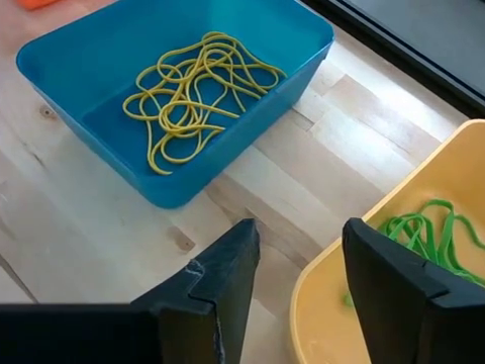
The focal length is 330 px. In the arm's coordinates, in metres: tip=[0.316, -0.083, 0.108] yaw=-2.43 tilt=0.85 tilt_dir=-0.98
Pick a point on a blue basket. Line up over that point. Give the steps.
Blue basket: pixel (81, 64)
Spot straight below the gripper: (264, 293)
Gap right in the picture ≈ -0.135 m
Gap up in the picture ≈ 0.140 m
Picture right, in the arm's axes = (cos(yaw), sin(yaw)) = (cos(-2.43), sin(-2.43)) = (-0.757, -0.653)
Picture up, in the arm's axes = (-sin(yaw), cos(yaw)) = (0.653, -0.757)
Move = gap right × picture right + gap up × picture up = -0.135 × (-0.757, -0.653) + 0.140 × (0.653, -0.757) = (0.194, -0.018) m
Target = tip + move = (0.316, -0.083) + (0.194, -0.018) = (0.510, -0.101) m
Length of the move = √(0.194² + (-0.018)²) = 0.195 m
Already lined up (within 0.02 m)? 0.195 ≥ 0.02, so no
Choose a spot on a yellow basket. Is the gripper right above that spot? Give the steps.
Yellow basket: pixel (465, 175)
Spot straight below the gripper: (264, 293)
Gap right in the picture ≈ 0.148 m
Gap up in the picture ≈ 0.084 m
Picture right, in the arm's axes = (cos(yaw), sin(yaw)) = (cos(-2.43), sin(-2.43)) = (-0.757, -0.653)
Picture up, in the arm's axes = (-sin(yaw), cos(yaw)) = (0.653, -0.757)
Move = gap right × picture right + gap up × picture up = 0.148 × (-0.757, -0.653) + 0.084 × (0.653, -0.757) = (-0.057, -0.160) m
Target = tip + move = (0.316, -0.083) + (-0.057, -0.160) = (0.259, -0.243) m
Length of the move = √((-0.057)² + (-0.160)²) = 0.170 m
Lined up (within 0.02 m)? 0.170 ≥ 0.02, so no
